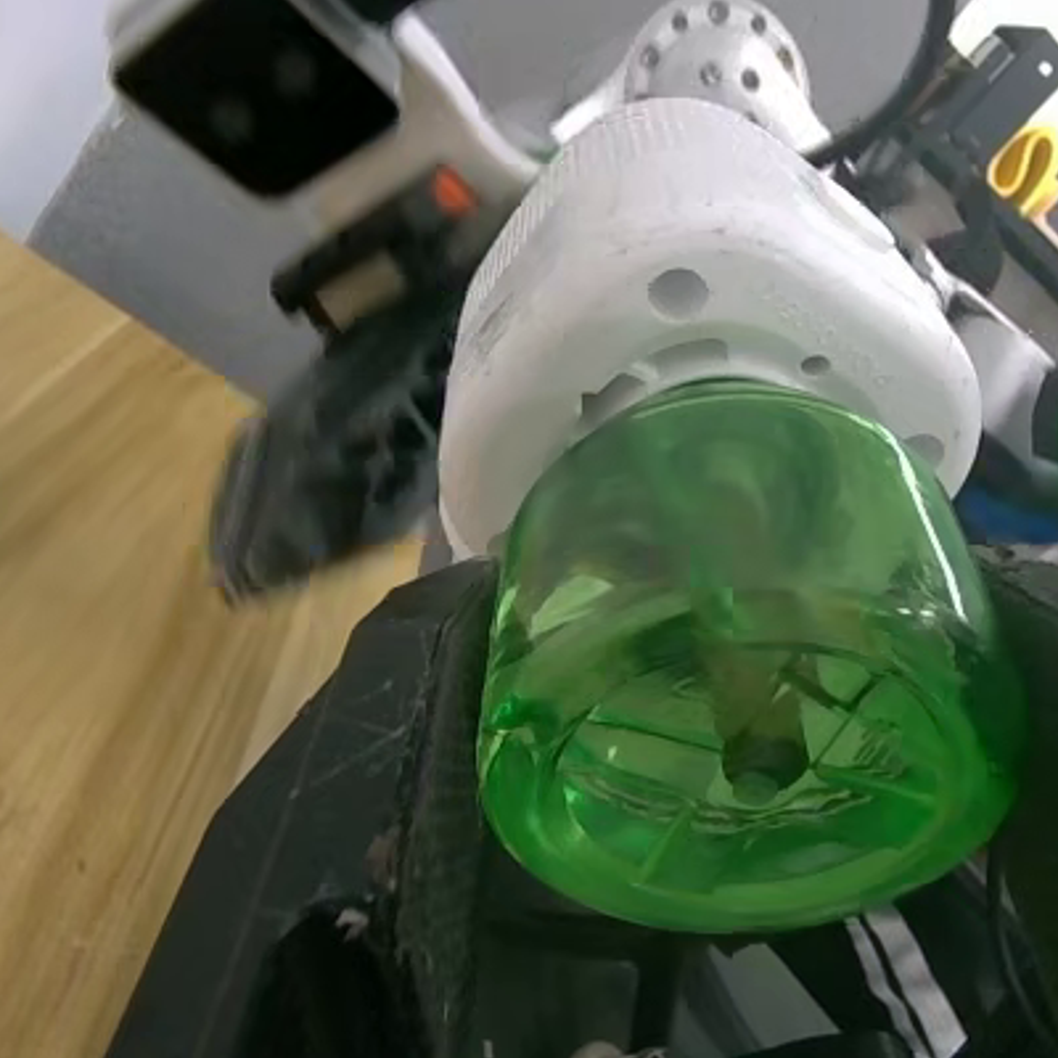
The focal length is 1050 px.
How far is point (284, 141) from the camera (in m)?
0.20
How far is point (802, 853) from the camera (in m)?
0.09
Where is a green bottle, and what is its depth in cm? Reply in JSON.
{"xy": [757, 707], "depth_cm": 8.1}
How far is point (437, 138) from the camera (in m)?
0.20
